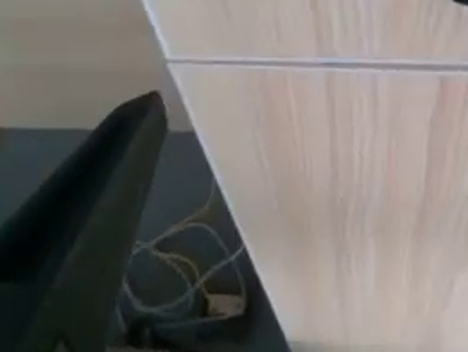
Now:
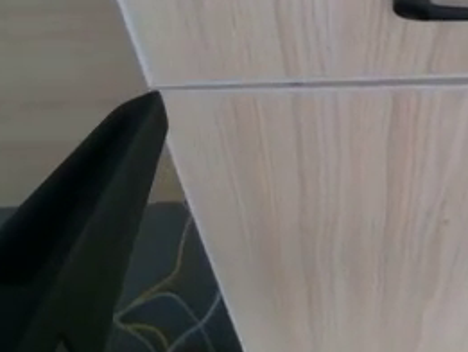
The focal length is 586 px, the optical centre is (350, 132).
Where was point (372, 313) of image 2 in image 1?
[401, 279]
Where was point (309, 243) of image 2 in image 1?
[339, 214]
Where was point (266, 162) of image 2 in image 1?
[296, 137]
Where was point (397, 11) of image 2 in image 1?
out of view
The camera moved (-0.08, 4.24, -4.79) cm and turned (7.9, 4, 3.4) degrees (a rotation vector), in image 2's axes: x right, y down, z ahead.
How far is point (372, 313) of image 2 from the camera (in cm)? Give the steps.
Match in image 1: (401, 279)
Lens distortion: small
With the camera's turn undone = (401, 279) rotated by (-7.9, -4, -3.4) degrees = (373, 365)
Parallax in y = 365 − 313 = 52 px
Pixels from centre = 365 − 132 = 233 px
Depth = (focal length × move down − pixels from centre × move ahead) / parallax = (586 × 4.24 − 233 × (-4.79)) / 52 = (2484.64 − (-1116.07)) / 52 = 3600.71 / 52 = 69.2 cm
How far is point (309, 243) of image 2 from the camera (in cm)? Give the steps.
Match in image 1: (339, 214)
Lens distortion: small
With the camera's turn undone = (339, 214) rotated by (-7.9, -4, -3.4) degrees = (304, 301)
Parallax in y = 301 − 243 = 58 px
Pixels from centre = 301 − 132 = 169 px
Depth = (focal length × move down − pixels from centre × move ahead) / parallax = (586 × 4.24 − 169 × (-4.79)) / 58 = (2484.64 − (-809.51)) / 58 = 3294.15 / 58 = 56.8 cm
